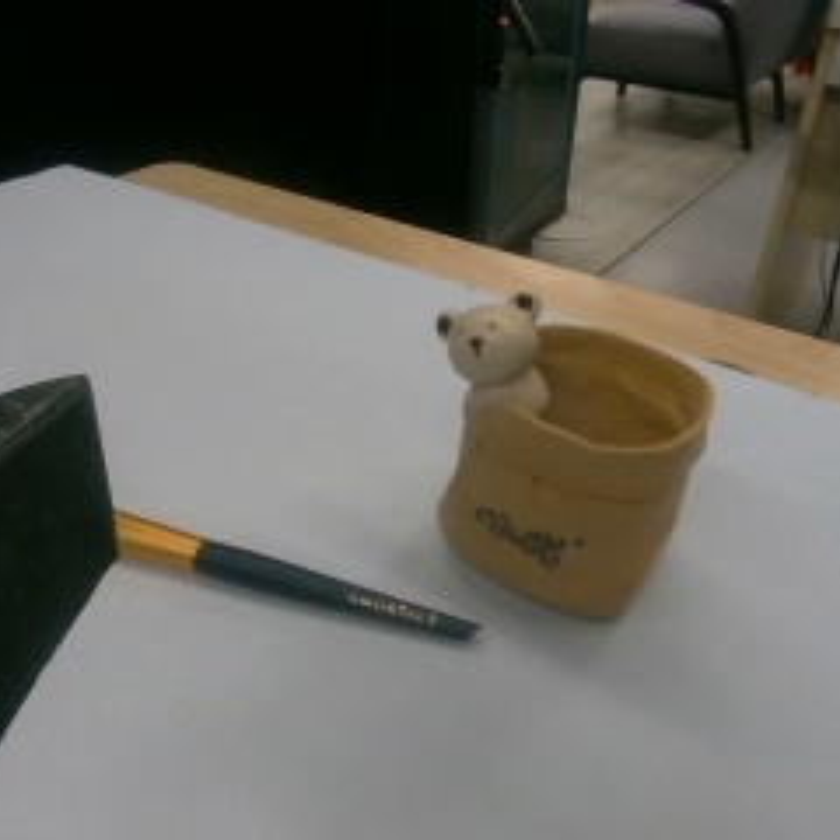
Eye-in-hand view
Tell me the distance from the viewpoint to the makeup brush at (288, 579). Answer in a sentence. Answer: It's about 10.4 in away.
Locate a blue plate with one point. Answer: I don't see any blue plate in this image.
check: width of the small tan pot at (579, 474) < 6 in? Answer: Yep
